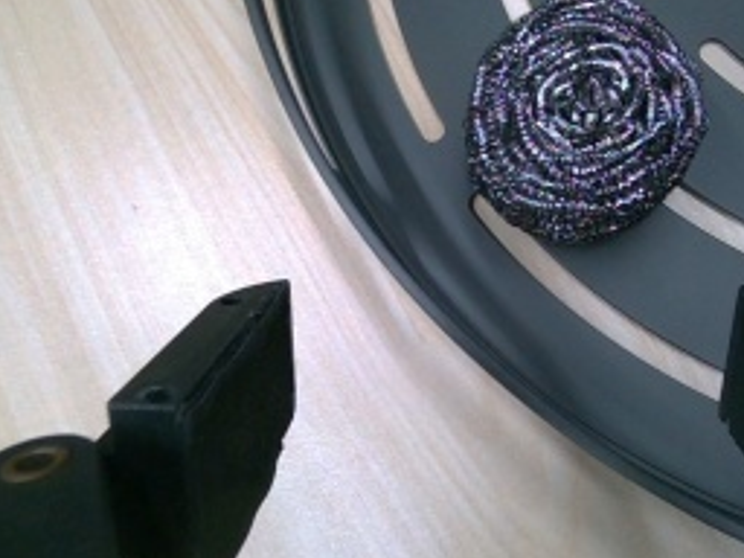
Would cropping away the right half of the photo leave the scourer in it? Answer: No.
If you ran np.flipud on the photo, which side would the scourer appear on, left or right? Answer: Right.
